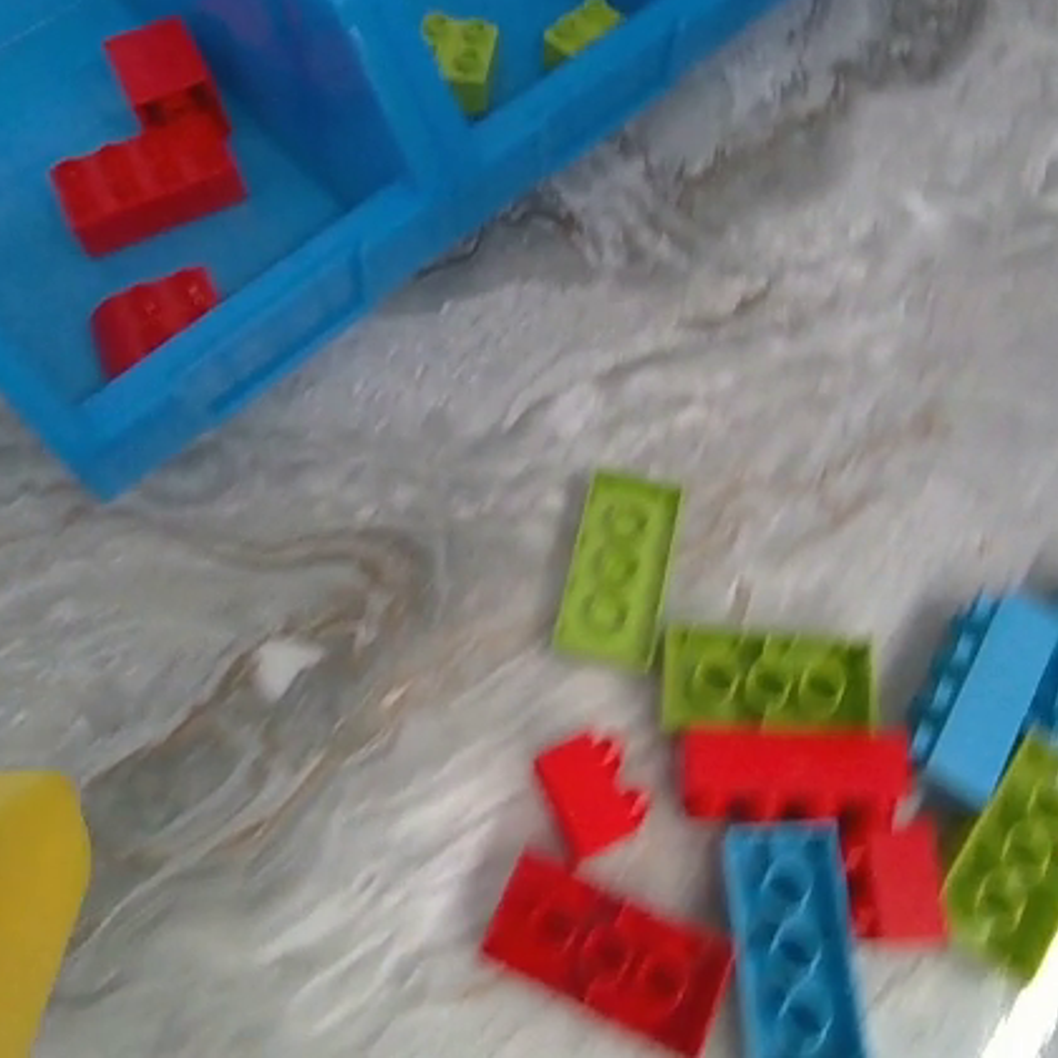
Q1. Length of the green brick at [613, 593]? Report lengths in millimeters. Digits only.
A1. 64

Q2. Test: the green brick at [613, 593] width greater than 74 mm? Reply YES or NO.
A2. NO

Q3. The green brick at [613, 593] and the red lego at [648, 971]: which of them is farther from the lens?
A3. green brick

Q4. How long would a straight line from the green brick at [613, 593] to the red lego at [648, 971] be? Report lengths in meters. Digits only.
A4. 0.109

